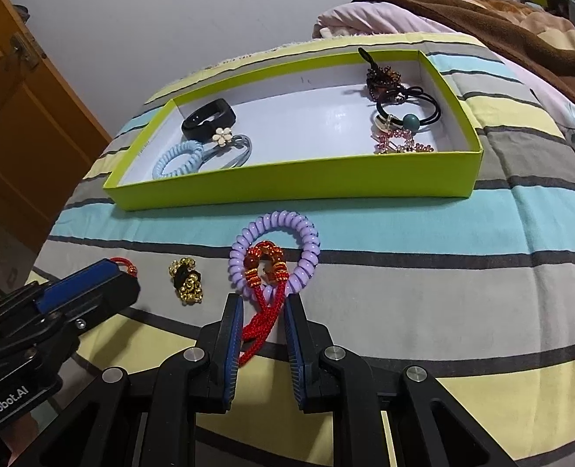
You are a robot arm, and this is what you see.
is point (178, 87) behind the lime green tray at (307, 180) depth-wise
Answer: yep
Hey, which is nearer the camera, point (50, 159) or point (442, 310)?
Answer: point (442, 310)
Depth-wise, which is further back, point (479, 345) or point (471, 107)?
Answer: point (471, 107)
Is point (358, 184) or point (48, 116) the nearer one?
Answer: point (358, 184)
